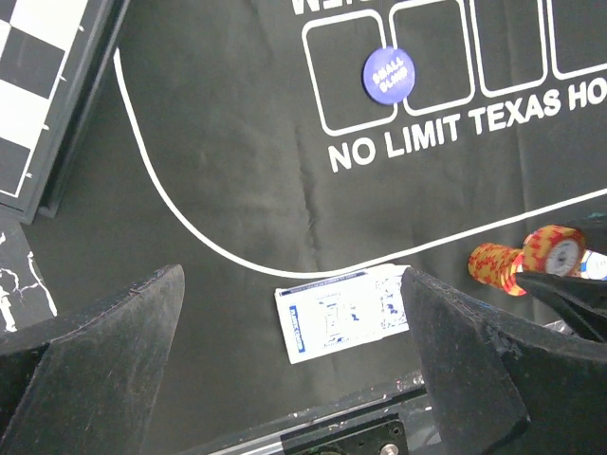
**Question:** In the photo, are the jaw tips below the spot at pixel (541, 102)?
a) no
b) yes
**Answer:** b

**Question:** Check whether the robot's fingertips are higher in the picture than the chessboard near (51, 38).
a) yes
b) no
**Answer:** b

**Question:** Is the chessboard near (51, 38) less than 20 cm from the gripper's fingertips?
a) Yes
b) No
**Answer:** b

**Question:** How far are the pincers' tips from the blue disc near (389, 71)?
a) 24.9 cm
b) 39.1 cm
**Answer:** a

